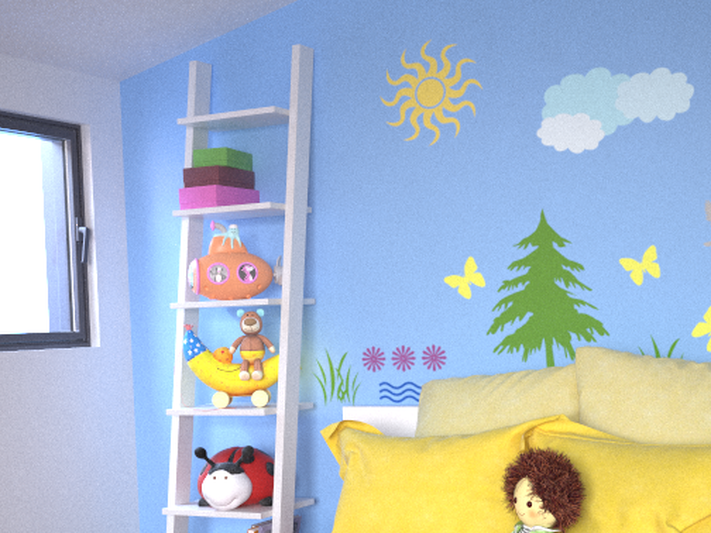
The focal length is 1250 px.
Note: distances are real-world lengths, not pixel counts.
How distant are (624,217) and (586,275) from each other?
0.18m

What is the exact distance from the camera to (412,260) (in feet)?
11.7

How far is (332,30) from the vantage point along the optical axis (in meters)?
3.71

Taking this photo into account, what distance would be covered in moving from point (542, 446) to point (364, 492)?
433 millimetres

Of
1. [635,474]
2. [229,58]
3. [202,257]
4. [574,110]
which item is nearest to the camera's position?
[635,474]

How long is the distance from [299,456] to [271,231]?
0.68 m

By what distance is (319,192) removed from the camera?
3715 millimetres

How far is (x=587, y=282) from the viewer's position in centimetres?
331

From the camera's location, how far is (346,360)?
366 cm

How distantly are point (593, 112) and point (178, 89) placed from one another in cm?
135

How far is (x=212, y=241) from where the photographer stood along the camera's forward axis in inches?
143

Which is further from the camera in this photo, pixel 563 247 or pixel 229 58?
pixel 229 58

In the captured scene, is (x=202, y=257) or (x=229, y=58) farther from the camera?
(x=229, y=58)

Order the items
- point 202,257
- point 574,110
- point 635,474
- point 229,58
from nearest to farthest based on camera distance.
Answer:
point 635,474
point 574,110
point 202,257
point 229,58

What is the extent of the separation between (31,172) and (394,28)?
1.16 metres

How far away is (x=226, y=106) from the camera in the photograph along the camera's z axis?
12.7ft

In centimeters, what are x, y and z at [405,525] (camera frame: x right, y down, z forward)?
(11, 58, 276)

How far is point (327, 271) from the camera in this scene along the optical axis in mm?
3694

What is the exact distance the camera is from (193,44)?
3.91m

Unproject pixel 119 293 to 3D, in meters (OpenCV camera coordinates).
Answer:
(-0.75, 0.09, 4.01)

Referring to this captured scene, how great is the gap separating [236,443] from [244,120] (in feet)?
3.22

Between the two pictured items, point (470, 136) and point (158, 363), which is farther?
point (158, 363)

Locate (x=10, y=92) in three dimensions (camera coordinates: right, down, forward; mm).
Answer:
(-984, -493, 3654)
